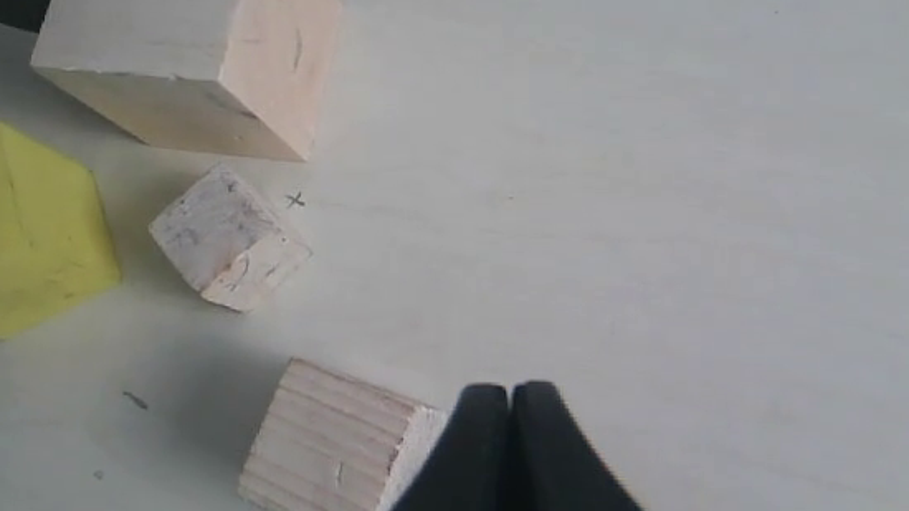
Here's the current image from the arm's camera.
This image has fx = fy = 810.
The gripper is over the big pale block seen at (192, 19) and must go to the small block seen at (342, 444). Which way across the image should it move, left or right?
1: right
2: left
1
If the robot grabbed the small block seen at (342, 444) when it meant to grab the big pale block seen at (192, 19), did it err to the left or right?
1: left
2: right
2
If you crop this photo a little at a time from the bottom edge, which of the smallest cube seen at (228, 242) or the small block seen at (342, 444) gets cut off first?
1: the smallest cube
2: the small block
2
